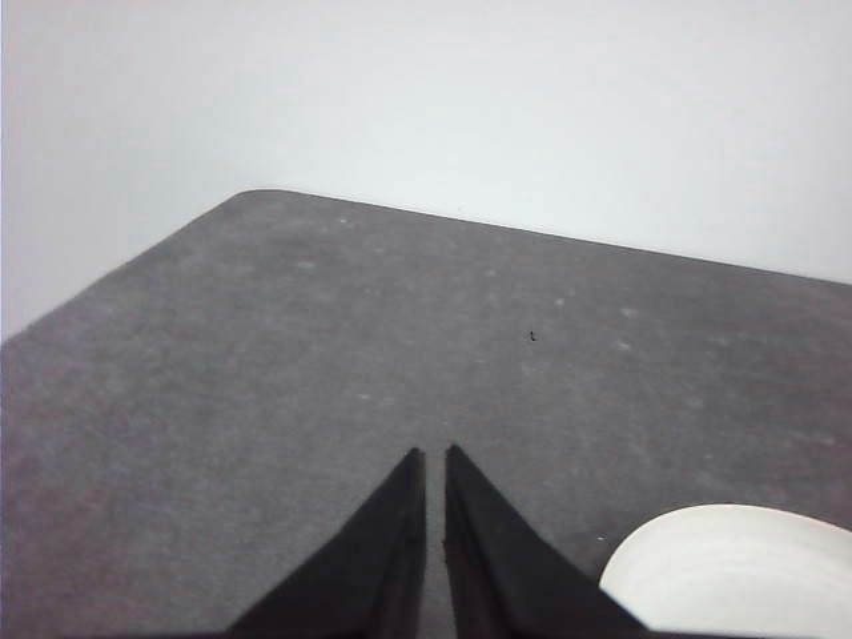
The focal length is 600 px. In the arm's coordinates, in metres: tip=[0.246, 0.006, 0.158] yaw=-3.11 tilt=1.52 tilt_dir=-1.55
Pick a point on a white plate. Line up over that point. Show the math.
White plate: at (739, 574)
Spot straight below the gripper: below the picture
Offset right in the picture ≈ 0.166 m
Offset up in the picture ≈ 0.118 m
Picture right, in the arm's axes = (cos(yaw), sin(yaw)) = (cos(-3.11), sin(-3.11)) = (-1.000, -0.032)
Picture up, in the arm's axes = (-sin(yaw), cos(yaw)) = (0.032, -1.000)
Move = offset right * picture right + offset up * picture up = 0.166 * (-1.000, -0.032) + 0.118 * (0.032, -1.000) = (-0.162, -0.123) m
New position = tip + move = (0.246, 0.006) + (-0.162, -0.123) = (0.084, -0.117) m
Length of the move = sqrt((-0.162)^2 + (-0.123)^2) = 0.203 m
Lined up already (within 0.02 m)? 0.203 >= 0.02, so no
